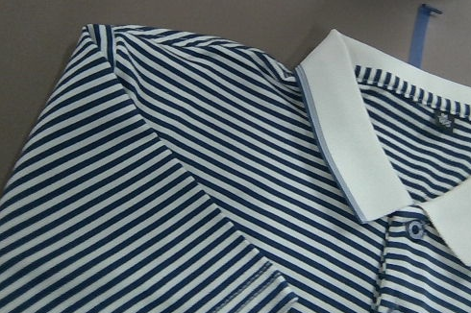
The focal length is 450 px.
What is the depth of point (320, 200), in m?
0.25
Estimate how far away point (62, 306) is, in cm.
19.4
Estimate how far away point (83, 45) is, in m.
0.24
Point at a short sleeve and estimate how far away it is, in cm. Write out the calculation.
Location: (105, 238)
Endpoints: (13, 173), (287, 309)
Size in the image = √((287 - 13)² + (309 - 173)²) = 306 px
Actual size ≈ 14.6 cm
Depth = focal length · actual size / size in the image = 450 · 14.6 / 306 = 21.5 cm
